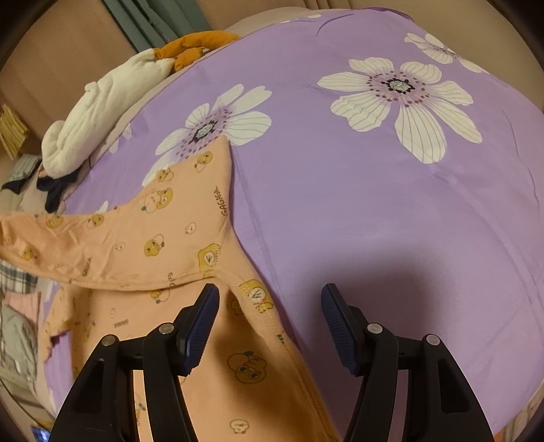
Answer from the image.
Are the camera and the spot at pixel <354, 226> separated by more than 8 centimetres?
yes
